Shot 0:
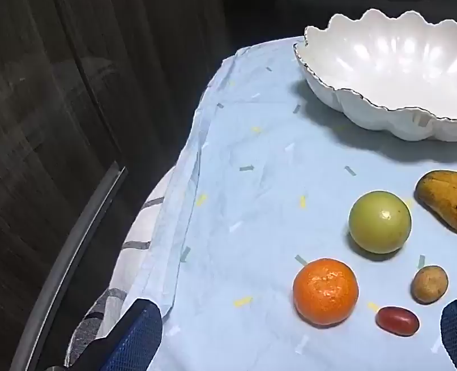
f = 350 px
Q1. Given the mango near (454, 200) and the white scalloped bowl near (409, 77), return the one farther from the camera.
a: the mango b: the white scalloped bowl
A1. b

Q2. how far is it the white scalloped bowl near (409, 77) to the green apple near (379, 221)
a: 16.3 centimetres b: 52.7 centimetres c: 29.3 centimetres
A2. c

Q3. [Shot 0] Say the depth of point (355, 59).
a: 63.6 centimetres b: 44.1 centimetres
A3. b

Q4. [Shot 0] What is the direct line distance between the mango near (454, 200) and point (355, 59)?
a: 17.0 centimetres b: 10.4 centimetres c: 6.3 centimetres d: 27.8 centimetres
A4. d

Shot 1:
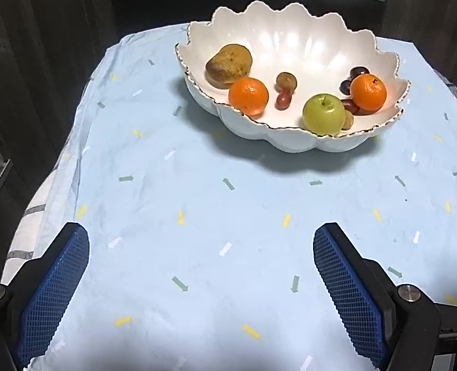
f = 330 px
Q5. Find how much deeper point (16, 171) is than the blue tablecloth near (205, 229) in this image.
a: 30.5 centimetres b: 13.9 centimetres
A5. b

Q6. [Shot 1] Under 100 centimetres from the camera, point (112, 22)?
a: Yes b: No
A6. a

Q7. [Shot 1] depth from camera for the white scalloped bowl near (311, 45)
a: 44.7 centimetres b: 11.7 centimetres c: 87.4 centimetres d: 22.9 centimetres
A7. a

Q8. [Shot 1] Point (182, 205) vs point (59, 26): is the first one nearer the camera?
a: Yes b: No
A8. a

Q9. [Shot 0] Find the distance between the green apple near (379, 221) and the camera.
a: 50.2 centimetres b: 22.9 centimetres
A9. b

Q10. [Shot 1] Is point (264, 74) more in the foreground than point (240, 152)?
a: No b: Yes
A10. a

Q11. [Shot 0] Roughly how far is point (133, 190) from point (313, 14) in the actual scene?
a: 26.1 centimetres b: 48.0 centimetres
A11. b

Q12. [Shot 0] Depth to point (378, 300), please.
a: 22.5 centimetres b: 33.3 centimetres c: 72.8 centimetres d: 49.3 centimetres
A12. a

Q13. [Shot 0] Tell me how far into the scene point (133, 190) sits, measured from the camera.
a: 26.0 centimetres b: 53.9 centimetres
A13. b

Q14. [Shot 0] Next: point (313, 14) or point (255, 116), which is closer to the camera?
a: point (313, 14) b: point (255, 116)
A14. b

